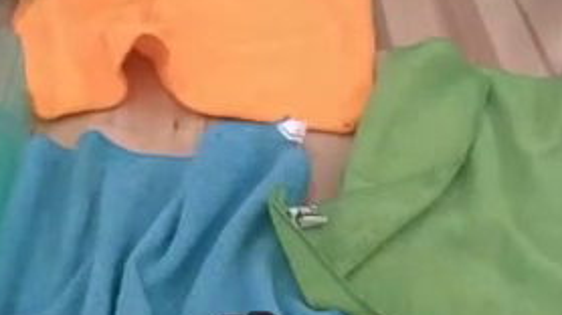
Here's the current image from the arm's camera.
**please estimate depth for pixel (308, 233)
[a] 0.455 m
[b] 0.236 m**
a

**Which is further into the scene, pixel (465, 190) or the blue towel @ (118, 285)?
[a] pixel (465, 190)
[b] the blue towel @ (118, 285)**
a

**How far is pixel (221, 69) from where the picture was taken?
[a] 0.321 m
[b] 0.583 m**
b

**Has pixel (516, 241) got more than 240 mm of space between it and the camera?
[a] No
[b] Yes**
b

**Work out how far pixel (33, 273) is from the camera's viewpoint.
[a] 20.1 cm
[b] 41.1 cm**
b

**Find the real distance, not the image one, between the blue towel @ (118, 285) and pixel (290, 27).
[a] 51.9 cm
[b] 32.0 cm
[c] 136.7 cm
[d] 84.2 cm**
b

